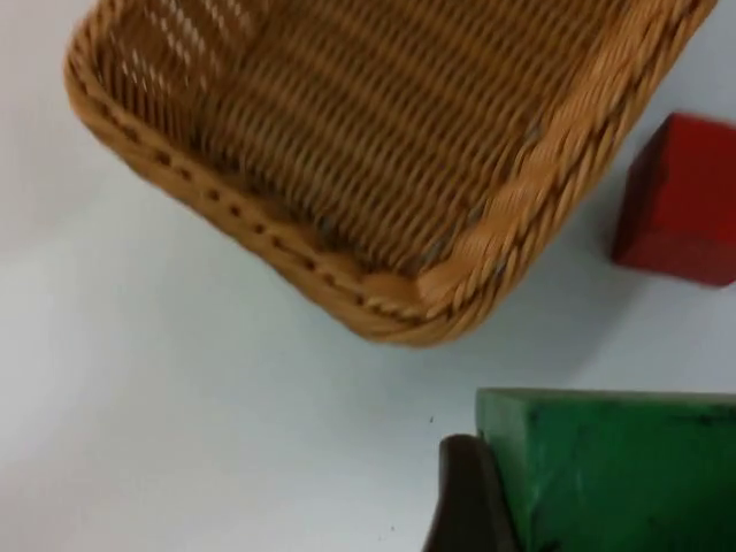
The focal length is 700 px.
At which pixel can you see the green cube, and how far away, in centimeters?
(615, 472), 8.3 centimeters

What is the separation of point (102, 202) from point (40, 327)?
0.063 metres

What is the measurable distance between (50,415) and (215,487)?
0.079 m

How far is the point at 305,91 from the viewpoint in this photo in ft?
1.060

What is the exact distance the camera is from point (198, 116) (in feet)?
1.053

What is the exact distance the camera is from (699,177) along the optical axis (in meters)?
0.268

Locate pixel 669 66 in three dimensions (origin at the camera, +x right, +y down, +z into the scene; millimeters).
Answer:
(113, -86, 264)

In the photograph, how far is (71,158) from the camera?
333 mm

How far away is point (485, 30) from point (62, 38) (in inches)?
8.09

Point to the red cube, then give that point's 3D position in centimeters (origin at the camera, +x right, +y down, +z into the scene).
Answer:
(681, 217), at (11.8, -2.9, 26.5)

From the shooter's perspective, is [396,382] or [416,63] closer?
[396,382]

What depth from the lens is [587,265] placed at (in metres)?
0.314

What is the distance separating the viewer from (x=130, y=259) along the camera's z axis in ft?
1.055

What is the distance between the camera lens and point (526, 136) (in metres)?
0.316

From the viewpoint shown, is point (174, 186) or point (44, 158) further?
point (44, 158)

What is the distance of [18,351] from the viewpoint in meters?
0.313

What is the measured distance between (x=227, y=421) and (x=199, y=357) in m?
0.031

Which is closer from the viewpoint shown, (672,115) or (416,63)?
(672,115)

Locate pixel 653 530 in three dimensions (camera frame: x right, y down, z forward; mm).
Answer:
(33, 27, 82)
